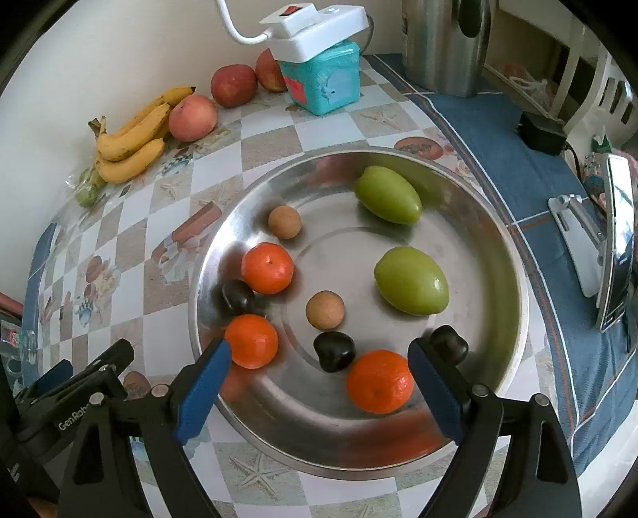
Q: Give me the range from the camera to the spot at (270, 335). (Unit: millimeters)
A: 151 millimeters or so.
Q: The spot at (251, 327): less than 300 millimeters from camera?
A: Yes
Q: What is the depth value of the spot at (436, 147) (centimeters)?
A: The camera is 20.7 centimeters from the spot at (436, 147).
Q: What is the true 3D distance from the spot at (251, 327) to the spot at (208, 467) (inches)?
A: Somewhere around 5.5 inches.
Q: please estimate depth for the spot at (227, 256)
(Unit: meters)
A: That's 0.182 meters.
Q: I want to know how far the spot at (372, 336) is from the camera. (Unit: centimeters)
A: Approximately 16.3 centimeters.
